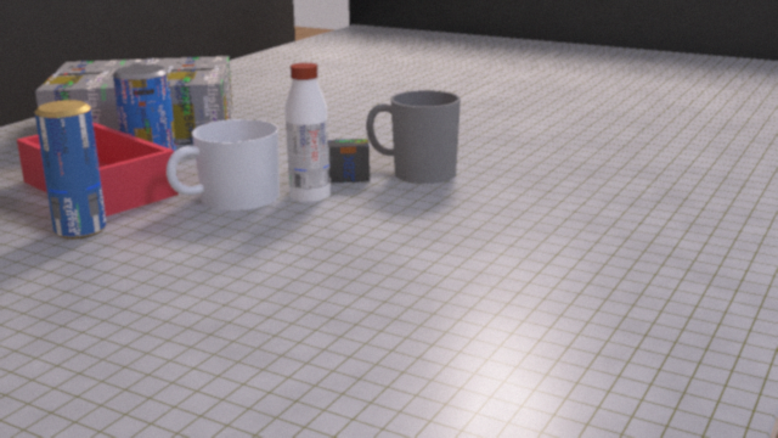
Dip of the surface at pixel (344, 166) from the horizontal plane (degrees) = 90
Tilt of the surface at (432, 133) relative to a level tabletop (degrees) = 87
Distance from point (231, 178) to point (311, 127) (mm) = 103
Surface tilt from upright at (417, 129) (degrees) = 3
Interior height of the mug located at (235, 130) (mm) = 71
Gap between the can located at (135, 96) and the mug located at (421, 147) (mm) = 242
